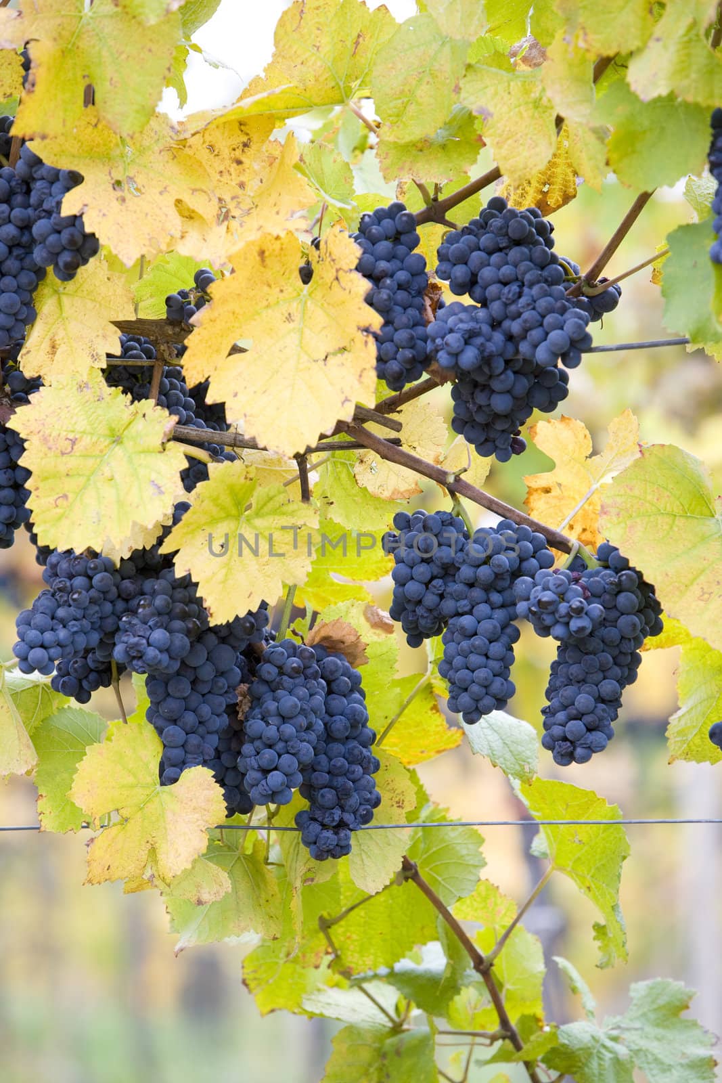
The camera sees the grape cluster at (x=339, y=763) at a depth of 996 millimeters.
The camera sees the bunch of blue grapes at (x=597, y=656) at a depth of 939 millimeters.
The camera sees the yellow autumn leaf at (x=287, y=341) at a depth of 905 millimeters.
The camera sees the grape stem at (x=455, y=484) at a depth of 983 millimeters.
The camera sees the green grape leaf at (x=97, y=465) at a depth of 921 millimeters.
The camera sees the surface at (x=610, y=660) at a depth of 940 millimeters.
